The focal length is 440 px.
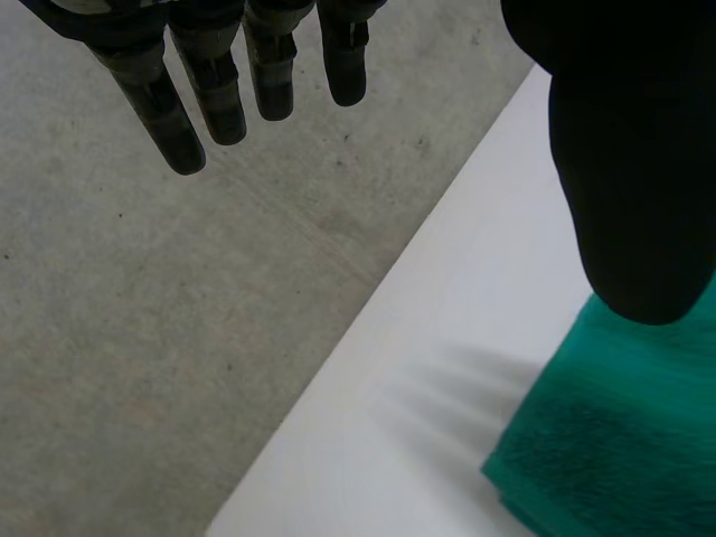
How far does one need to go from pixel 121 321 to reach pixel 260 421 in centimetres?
21.3

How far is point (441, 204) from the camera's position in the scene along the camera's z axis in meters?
0.650

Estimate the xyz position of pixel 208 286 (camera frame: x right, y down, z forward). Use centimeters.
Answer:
(-19.1, 1.8, 55.6)

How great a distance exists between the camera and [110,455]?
20.30 inches

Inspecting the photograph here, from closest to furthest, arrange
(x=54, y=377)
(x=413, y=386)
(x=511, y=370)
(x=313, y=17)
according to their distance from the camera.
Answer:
(x=511, y=370) → (x=413, y=386) → (x=54, y=377) → (x=313, y=17)

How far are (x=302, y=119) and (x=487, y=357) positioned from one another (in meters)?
0.423

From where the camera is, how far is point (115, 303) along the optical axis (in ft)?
1.705

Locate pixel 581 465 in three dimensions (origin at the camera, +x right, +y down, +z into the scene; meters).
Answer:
(0.111, 0.097, 0.217)

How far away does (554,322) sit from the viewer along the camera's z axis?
11.69 inches

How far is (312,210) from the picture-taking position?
0.605 m

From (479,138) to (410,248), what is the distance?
227 mm

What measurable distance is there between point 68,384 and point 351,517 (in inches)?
14.78

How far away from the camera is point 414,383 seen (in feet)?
1.275

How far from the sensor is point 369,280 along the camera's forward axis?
63.2 cm

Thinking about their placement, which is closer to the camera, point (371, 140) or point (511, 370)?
point (511, 370)

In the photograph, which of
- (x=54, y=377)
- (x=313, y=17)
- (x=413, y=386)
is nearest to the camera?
(x=413, y=386)

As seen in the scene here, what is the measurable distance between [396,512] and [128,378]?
0.380 m

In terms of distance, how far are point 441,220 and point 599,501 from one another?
17.29 inches

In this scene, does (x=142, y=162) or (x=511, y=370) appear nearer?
(x=511, y=370)

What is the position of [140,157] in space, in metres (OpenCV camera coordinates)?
(-0.266, -0.140, 0.531)

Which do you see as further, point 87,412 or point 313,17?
point 313,17

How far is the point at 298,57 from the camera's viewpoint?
0.600m

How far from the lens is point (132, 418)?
0.524m
